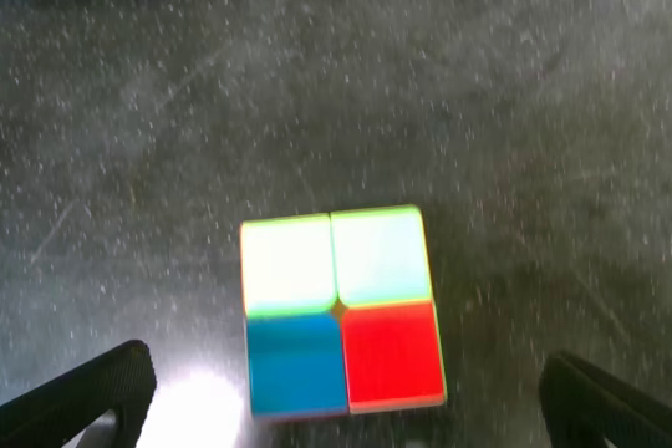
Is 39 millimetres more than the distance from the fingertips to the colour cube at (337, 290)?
yes
